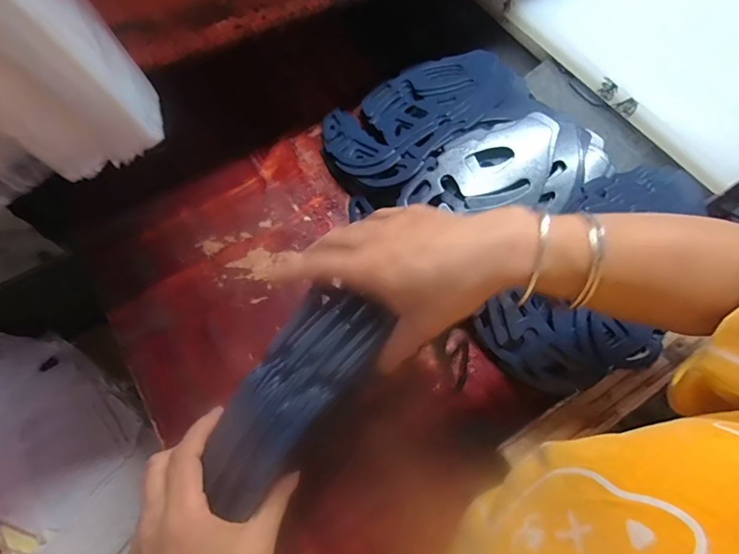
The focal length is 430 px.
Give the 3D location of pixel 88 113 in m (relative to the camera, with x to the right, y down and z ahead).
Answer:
(-0.180, -0.105, 0.277)

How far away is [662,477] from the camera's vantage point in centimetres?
19.7

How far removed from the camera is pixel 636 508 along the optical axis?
0.192 m

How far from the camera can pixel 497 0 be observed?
1.835 ft

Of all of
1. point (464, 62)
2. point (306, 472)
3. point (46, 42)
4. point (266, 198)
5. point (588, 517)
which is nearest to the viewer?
point (588, 517)

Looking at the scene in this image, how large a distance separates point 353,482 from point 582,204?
1.065 feet

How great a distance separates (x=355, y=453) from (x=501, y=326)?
164 millimetres

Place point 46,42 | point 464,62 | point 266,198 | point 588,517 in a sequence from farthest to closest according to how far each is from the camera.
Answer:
point 464,62
point 266,198
point 46,42
point 588,517

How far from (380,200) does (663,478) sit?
31.2 cm

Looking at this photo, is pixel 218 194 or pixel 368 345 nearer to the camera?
pixel 368 345

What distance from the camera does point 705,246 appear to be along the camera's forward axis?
10.25 inches

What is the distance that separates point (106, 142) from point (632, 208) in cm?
45.0

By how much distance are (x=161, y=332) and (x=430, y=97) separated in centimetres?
36.3

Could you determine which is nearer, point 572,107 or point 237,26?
point 237,26

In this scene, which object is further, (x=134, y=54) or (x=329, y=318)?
(x=134, y=54)

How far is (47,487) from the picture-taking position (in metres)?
0.500

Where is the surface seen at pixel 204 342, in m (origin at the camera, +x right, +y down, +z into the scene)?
(-0.145, 0.058, 0.380)

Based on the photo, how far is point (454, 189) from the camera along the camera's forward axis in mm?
407

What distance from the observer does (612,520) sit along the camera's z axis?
0.195 m

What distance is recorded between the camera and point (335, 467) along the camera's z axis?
0.347 meters

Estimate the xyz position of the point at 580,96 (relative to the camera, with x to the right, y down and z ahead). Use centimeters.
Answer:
(25.1, -21.5, 51.4)

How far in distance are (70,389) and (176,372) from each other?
0.292 metres

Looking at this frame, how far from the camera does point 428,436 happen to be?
36.6 centimetres
